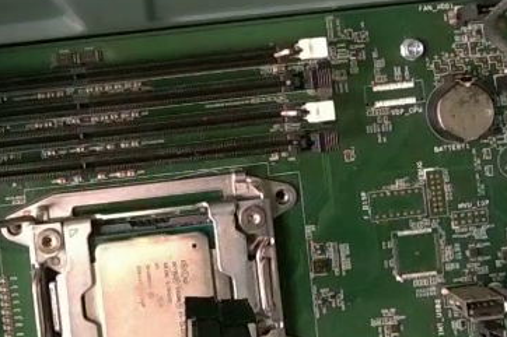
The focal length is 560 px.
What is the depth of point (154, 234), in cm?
18.7
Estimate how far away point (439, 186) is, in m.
0.196
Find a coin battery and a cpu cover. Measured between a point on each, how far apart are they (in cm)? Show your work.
Coin battery: at (462, 109), depth: about 19.1 cm
Cpu cover: at (147, 214), depth: about 19.2 cm
Gap across the image: about 11.5 cm
Depth gap = 19.2 - 19.1 = 0.1 cm
Total distance = sqrt(gap across the image^2 + depth gap^2) = sqrt(11.5^2 + 0.1^2) = 11.5 cm
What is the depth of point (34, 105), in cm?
19.3
